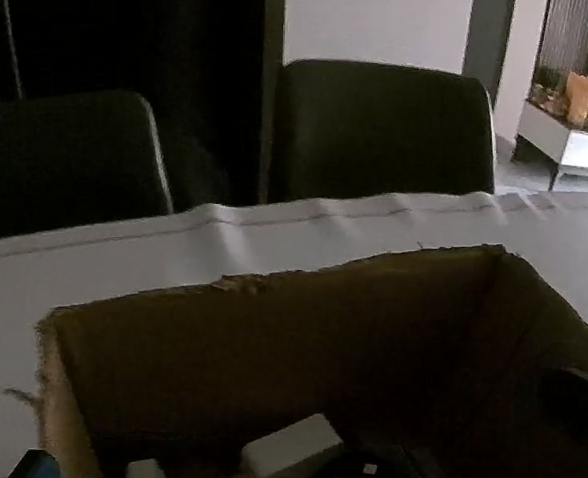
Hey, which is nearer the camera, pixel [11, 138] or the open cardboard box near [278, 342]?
The open cardboard box near [278, 342]
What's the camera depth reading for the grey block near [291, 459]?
Approx. 24.0 cm
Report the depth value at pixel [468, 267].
Approx. 24.5 cm
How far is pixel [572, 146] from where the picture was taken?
Approx. 225.9 cm
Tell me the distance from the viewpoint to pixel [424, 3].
Approx. 131.0 cm
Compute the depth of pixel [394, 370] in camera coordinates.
Approx. 27.3 cm
